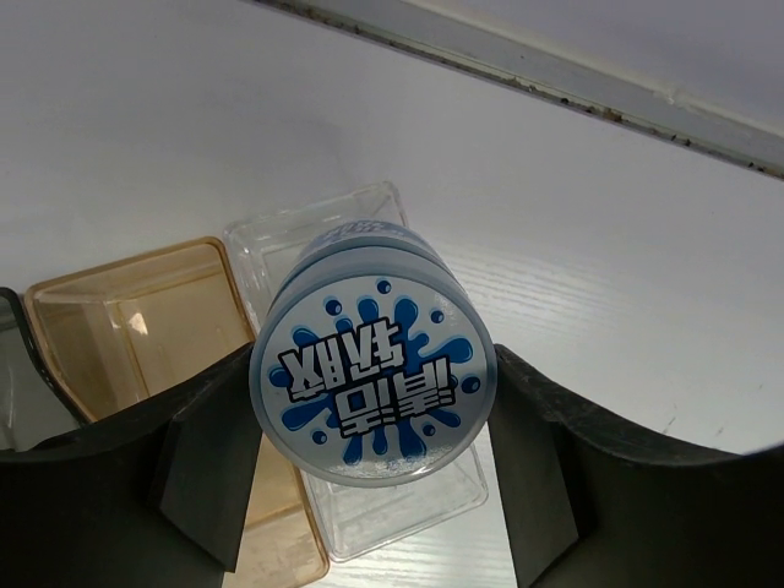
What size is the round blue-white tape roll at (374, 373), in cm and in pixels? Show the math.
Physical size: about 6.2 cm
Opposite edges: (265, 430), (471, 308)
Size in pixels = sqrt((471 - 265)^2 + (430 - 308)^2) = 239 px
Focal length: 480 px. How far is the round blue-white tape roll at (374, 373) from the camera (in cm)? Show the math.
Distance = focal length * physical size / size in pixels = 480 * 6.2 / 239 = 12.5 cm
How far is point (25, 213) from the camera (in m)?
0.248
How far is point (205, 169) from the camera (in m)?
0.265
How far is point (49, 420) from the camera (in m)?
0.246
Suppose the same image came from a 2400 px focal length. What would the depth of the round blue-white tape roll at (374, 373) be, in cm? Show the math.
Distance = focal length * physical size / size in pixels = 2400 * 6.2 / 239 = 62.3 cm
